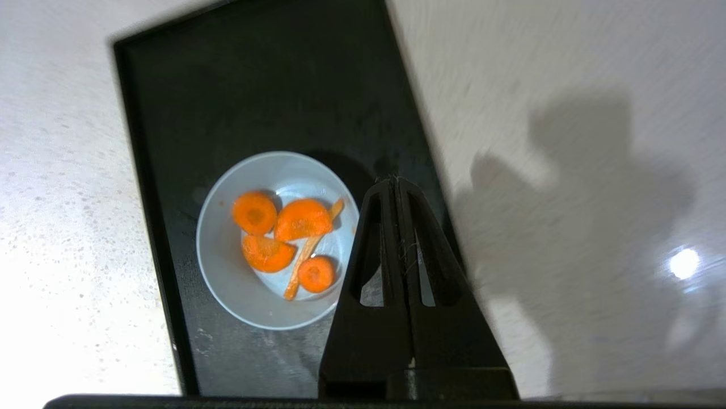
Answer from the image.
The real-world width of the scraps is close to 0.030 metres.
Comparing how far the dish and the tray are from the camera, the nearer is the dish.
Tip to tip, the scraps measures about 0.043 metres.
